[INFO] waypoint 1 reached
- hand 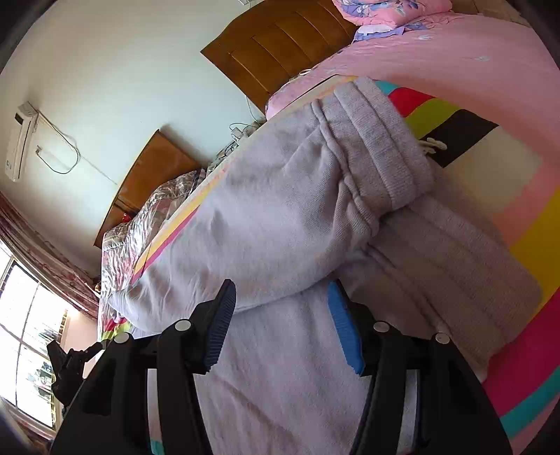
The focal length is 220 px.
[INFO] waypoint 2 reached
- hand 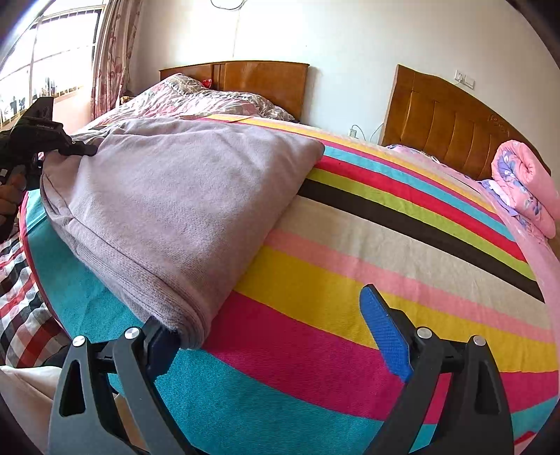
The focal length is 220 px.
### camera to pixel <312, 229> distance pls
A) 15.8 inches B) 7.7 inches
B) 7.7 inches

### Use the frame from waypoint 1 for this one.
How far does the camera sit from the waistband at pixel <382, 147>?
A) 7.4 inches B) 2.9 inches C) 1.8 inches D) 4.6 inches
D) 4.6 inches

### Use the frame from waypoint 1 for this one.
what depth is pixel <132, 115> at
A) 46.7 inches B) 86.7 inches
A) 46.7 inches

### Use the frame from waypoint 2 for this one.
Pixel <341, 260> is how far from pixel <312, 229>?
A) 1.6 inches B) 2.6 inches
A) 1.6 inches

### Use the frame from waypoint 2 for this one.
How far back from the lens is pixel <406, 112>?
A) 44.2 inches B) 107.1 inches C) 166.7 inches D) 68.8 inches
A) 44.2 inches

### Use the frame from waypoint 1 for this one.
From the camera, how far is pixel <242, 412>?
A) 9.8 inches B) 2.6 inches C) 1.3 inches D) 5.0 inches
D) 5.0 inches

